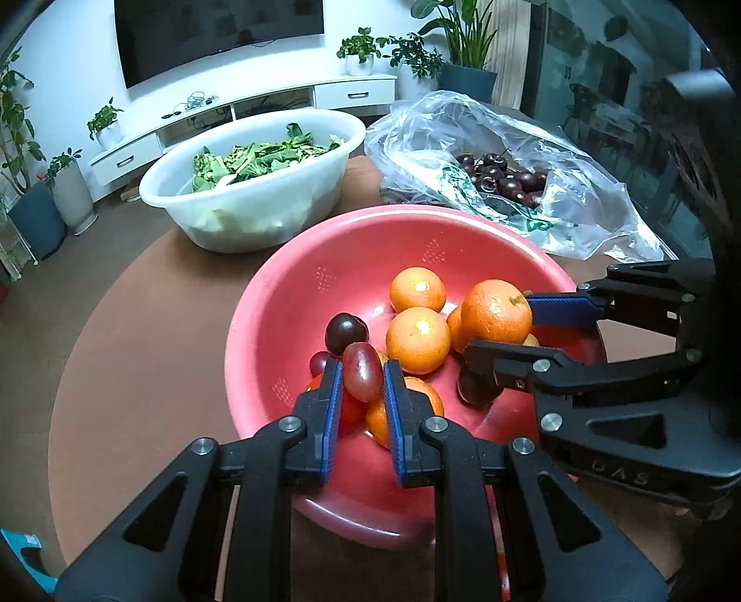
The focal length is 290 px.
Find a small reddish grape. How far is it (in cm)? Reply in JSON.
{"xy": [361, 364], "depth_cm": 11.8}
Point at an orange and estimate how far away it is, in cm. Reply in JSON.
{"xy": [417, 337], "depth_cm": 14.8}
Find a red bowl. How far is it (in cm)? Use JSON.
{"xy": [343, 264], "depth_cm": 18.5}
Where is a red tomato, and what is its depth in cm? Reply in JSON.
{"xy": [351, 410], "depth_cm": 12.8}
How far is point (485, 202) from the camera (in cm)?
21.0
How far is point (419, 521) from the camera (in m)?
0.075
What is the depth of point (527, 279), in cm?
16.1
